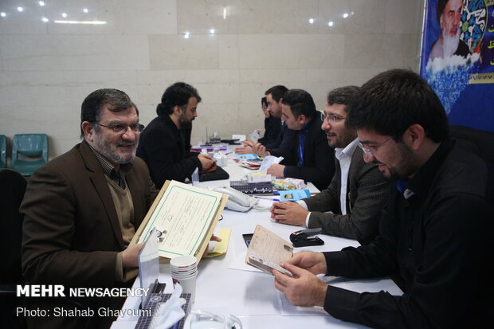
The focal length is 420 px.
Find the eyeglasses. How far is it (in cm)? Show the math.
Pixel: (123, 127)
Edge pixels: (93, 123), (143, 128)
Apparent size = √((143 − 93)² + (128 − 123)²) = 50 px
True size ≈ 16.9 cm
Depth = focal length × true size / apparent size = 420 × 16.9 / 50 = 142.0 cm
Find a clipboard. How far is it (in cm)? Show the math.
Pixel: (189, 217)
Edge pixels: (130, 244), (222, 193)
Apparent size = √((222 − 130)² + (244 − 193)²) = 105 px
True size ≈ 31.6 cm
Depth = focal length × true size / apparent size = 420 × 31.6 / 105 = 126.4 cm
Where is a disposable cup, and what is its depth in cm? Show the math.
Pixel: (185, 273)
Edge pixels: (179, 256), (193, 303)
Apparent size = √((193 − 179)² + (303 − 256)²) = 49 px
True size ≈ 12.2 cm
Depth = focal length × true size / apparent size = 420 × 12.2 / 49 = 104.6 cm
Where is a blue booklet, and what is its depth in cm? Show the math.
Pixel: (294, 194)
Edge pixels: (280, 196), (310, 193)
Apparent size = √((310 − 280)² + (196 − 193)²) = 30 px
True size ≈ 13.6 cm
Depth = focal length × true size / apparent size = 420 × 13.6 / 30 = 190.4 cm
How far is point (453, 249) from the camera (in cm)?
88.8
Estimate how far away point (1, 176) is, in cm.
126.9
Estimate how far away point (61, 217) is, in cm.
121.0
